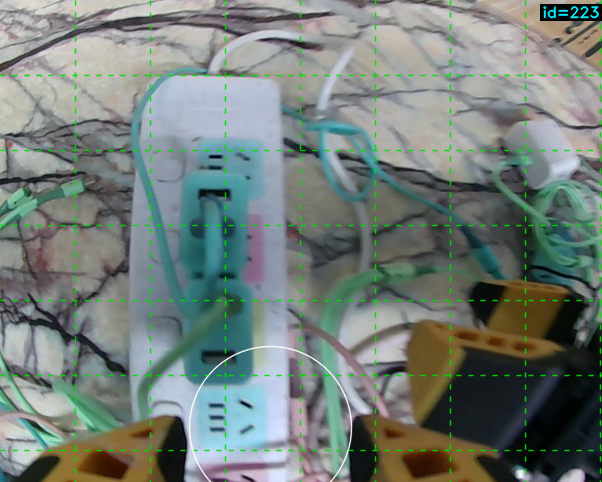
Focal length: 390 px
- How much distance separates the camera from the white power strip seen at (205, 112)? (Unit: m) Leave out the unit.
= 0.197
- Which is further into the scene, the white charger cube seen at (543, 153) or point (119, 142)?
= white charger cube seen at (543, 153)
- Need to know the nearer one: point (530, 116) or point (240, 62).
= point (240, 62)
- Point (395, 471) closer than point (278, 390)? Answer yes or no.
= yes
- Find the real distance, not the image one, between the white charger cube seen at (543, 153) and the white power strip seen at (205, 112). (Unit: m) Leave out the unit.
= 0.257
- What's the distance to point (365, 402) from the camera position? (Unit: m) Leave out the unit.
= 0.214
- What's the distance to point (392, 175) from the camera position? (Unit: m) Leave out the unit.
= 0.252
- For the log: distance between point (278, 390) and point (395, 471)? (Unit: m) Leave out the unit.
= 0.121
